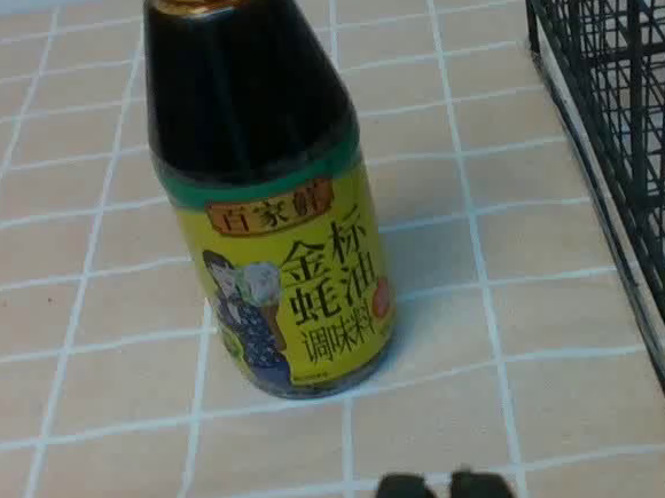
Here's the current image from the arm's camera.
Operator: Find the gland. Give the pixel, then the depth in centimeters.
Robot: Not in frame.
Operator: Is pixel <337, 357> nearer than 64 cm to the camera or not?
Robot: Yep.
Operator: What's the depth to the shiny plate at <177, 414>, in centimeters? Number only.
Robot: Not in the image.
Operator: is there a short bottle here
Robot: Yep.
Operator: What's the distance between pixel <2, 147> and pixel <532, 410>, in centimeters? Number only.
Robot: 29
